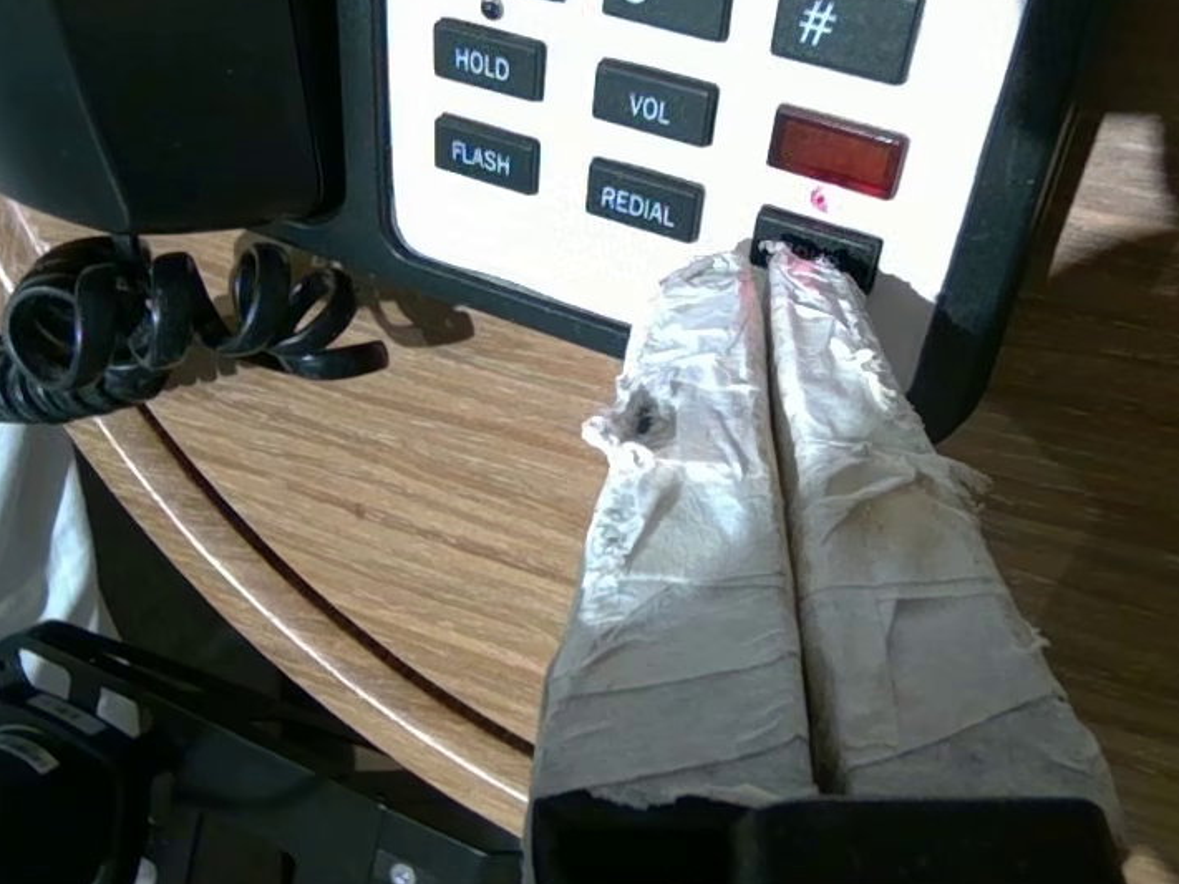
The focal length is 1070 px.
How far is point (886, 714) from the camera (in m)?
0.077
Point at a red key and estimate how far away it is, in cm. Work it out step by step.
Position in the image: (834, 151)
Edge pixels: (773, 133), (901, 170)
Size in the image = √((901 - 773)² + (170 - 133)²) = 133 px
True size ≈ 1.4 cm
Depth = focal length × true size / size in the image = 1070 × 1.4 / 133 = 11.3 cm
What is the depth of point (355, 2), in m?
0.123
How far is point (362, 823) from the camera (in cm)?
43.7
